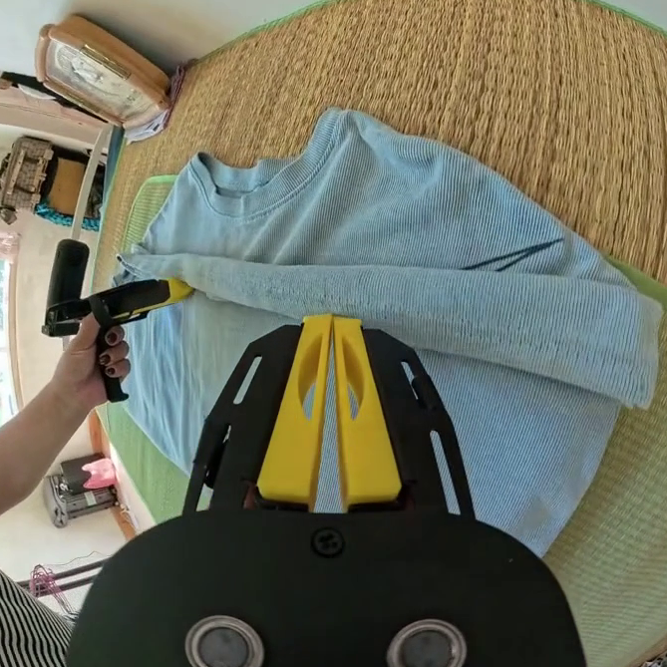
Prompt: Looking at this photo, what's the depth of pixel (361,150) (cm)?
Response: Around 19.8cm.

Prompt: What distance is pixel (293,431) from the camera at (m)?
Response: Approximately 0.073m.

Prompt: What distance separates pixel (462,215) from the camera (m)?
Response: It's roughly 0.162m from the lens.

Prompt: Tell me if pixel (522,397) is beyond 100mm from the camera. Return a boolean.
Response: True

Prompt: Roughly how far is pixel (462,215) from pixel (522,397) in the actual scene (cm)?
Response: About 12.1cm, straight-line.

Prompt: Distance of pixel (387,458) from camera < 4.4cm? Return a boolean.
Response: False

